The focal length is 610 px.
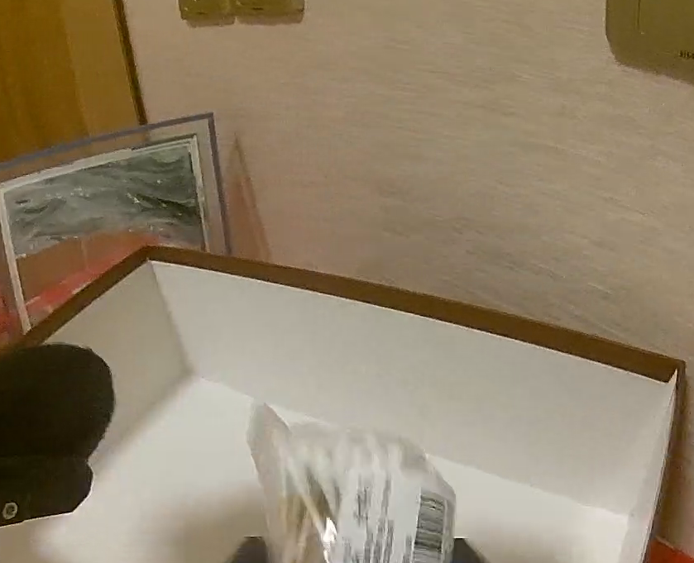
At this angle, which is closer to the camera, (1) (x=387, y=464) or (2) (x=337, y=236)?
(1) (x=387, y=464)

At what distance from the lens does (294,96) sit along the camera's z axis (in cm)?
42.5

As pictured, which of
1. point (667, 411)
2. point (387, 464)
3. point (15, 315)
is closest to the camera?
point (387, 464)

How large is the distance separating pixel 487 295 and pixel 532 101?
12.3cm

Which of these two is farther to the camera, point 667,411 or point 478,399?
point 478,399

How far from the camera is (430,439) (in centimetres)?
35.8

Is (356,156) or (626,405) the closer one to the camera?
(626,405)

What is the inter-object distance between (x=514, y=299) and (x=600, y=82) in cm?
13.7

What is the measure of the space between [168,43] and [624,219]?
1.453 ft

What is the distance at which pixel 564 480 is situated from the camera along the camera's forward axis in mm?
316

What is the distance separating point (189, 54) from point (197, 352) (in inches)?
10.61

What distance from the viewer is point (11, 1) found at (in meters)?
0.49

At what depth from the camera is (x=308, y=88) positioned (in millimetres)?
408

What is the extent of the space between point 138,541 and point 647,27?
377mm

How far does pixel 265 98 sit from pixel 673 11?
12.36 inches

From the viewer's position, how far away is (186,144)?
1.574 feet

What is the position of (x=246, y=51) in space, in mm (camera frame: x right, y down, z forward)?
(-76, -178, 447)

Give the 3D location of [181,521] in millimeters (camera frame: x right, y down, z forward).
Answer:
(-102, 142, 344)

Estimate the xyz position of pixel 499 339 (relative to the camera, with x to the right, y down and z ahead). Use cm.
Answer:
(7.4, 2.7, 29.4)

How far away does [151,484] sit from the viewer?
374 millimetres

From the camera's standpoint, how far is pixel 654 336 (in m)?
0.27

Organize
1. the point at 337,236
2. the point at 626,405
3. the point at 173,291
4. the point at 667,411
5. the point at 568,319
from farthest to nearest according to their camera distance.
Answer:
the point at 337,236 → the point at 173,291 → the point at 568,319 → the point at 626,405 → the point at 667,411

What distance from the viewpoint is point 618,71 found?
0.23 metres
